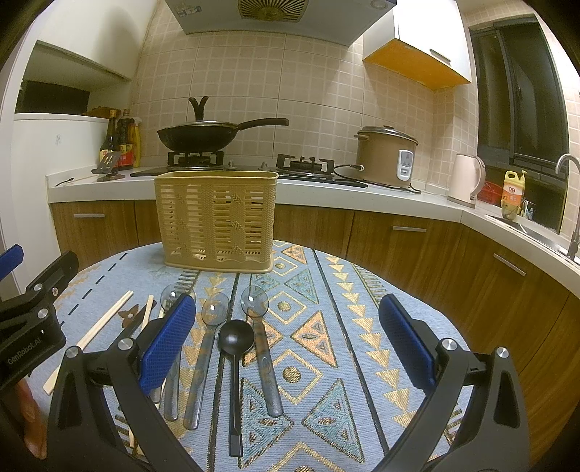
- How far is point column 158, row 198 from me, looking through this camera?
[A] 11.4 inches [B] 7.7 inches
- A
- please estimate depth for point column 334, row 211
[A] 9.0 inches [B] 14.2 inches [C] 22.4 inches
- C
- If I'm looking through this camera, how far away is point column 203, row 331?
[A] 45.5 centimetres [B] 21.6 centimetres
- B
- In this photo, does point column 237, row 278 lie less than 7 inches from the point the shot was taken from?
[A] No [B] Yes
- A
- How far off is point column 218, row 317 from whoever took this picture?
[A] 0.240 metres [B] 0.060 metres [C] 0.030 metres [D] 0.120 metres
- A
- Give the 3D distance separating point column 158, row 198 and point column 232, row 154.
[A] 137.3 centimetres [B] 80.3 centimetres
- B
